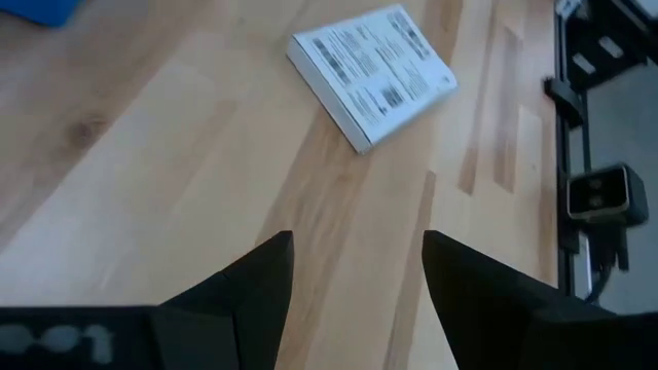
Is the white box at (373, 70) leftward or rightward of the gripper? right
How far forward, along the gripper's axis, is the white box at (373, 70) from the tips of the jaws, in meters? 0.144
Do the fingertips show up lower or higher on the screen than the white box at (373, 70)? lower
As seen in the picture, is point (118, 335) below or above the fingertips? below
